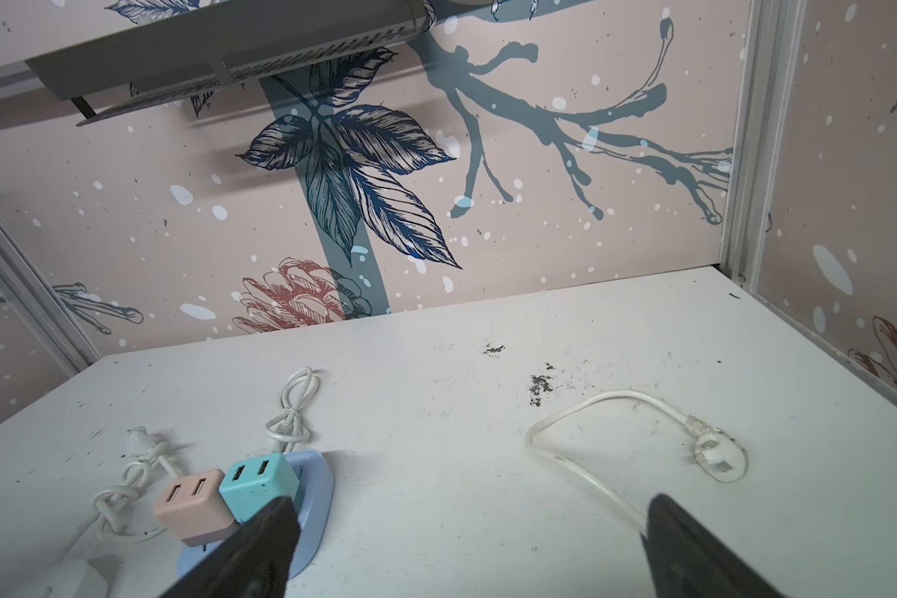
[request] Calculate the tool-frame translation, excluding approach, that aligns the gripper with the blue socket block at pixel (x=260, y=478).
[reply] left by 14.8 centimetres and down by 12.6 centimetres
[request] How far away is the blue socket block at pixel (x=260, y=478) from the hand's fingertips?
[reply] 22.5 centimetres
